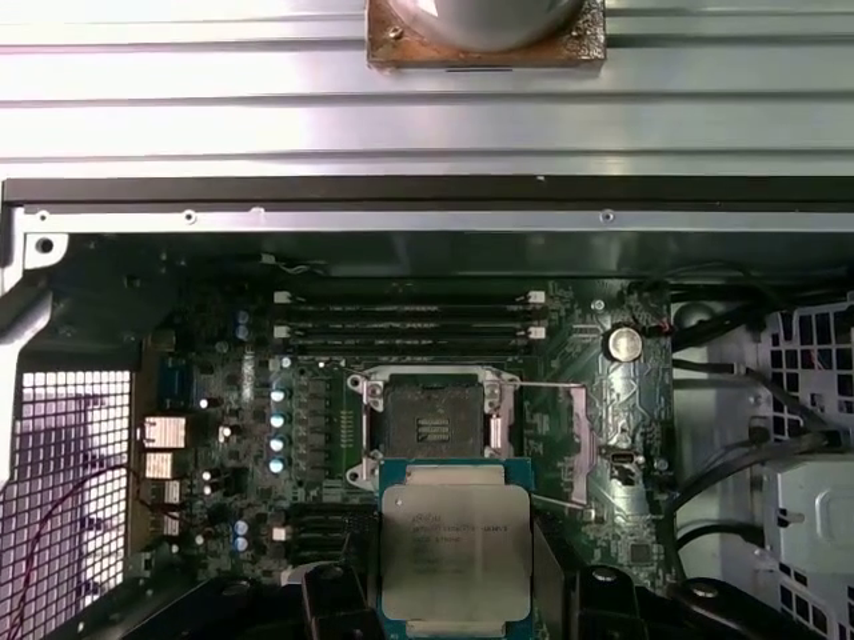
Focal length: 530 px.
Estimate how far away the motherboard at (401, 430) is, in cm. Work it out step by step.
Actual size ≈ 30.0 cm
Edge pixels: (146, 426), (673, 435)
Size in the image = √((673 - 146)² + (435 - 426)²) = 527 px
Depth = focal length × actual size / size in the image = 530 × 30.0 / 527 = 30.2 cm
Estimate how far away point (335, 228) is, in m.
0.17
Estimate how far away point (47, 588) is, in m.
0.22
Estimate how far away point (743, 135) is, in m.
0.34
